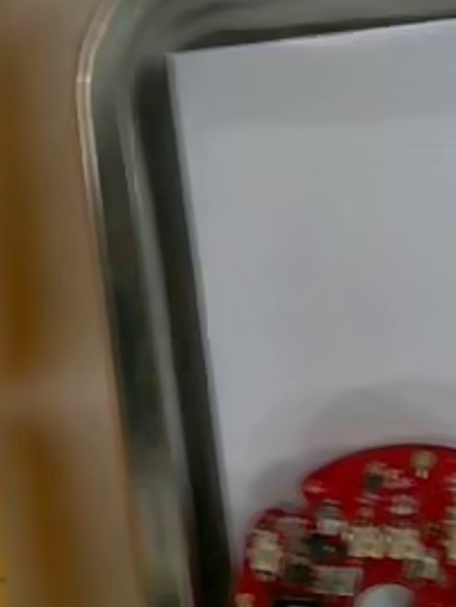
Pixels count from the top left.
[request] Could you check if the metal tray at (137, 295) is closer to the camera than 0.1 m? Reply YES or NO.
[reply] NO
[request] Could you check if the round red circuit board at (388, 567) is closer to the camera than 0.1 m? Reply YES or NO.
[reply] NO
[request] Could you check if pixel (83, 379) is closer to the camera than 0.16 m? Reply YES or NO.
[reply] NO
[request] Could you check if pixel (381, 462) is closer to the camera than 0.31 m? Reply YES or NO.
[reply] YES
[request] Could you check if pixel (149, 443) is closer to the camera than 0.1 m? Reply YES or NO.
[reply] NO
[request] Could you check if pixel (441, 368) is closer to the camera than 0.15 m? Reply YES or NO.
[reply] NO
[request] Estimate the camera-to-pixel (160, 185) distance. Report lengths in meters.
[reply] 0.236
